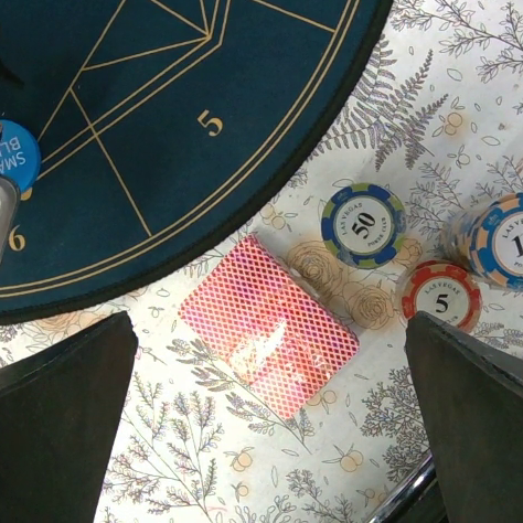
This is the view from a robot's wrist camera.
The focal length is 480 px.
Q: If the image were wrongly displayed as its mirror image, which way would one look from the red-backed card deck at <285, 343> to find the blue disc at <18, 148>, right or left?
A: right
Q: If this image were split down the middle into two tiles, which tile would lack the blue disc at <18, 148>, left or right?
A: right
